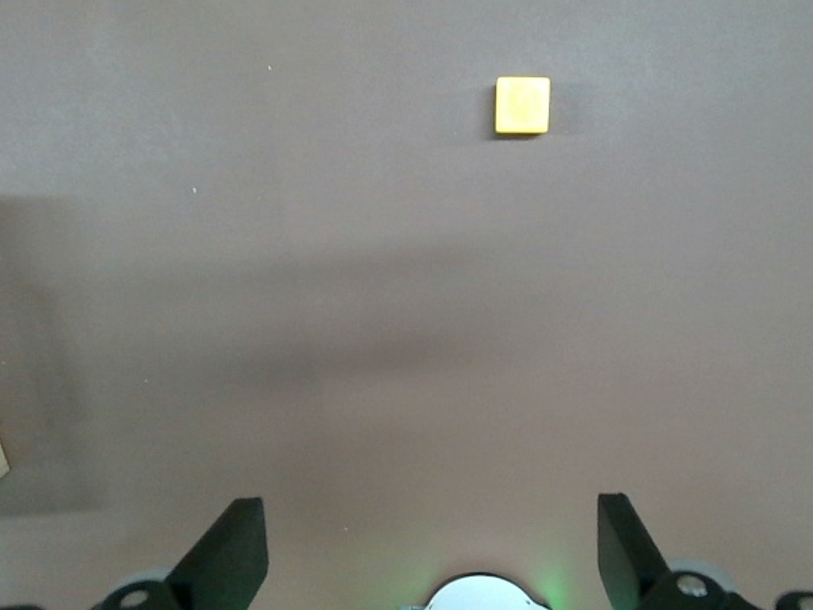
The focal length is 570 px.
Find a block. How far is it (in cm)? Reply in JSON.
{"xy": [523, 105], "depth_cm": 53.2}
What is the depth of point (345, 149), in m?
0.59
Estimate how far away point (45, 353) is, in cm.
66.0
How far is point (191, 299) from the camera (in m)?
0.64
